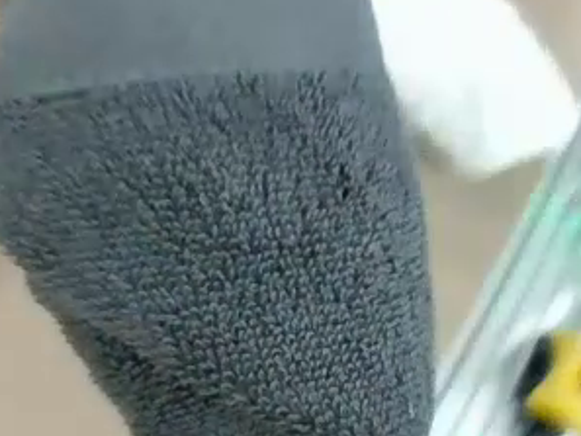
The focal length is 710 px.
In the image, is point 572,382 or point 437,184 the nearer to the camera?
point 437,184

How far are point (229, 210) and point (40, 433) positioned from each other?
0.240 m

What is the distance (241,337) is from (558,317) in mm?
641

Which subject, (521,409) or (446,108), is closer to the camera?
(446,108)

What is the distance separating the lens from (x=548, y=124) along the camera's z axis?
0.374m

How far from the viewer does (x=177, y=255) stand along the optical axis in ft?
0.310

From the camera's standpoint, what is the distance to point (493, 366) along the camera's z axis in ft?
2.015

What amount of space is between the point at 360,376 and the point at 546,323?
0.609m

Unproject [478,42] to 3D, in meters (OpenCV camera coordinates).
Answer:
(0.097, -0.094, 0.358)

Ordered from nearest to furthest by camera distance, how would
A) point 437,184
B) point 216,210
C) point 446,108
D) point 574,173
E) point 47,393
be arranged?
point 216,210 < point 47,393 < point 446,108 < point 437,184 < point 574,173

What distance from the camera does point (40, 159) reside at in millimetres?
93

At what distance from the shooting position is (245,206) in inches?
3.74

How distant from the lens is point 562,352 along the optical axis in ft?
1.956

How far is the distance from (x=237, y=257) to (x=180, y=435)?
30 millimetres

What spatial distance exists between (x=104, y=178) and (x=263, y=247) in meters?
0.023

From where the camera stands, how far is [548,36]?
505 millimetres

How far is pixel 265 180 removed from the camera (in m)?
0.096

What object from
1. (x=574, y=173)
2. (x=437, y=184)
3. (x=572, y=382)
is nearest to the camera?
(x=437, y=184)

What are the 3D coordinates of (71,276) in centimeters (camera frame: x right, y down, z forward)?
(-3.1, 0.8, 9.6)

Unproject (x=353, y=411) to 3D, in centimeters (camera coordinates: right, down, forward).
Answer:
(0.9, 2.9, 10.4)

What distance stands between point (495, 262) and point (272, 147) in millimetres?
366

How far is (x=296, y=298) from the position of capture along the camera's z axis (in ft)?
0.322

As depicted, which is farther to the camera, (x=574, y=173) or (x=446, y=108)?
(x=574, y=173)
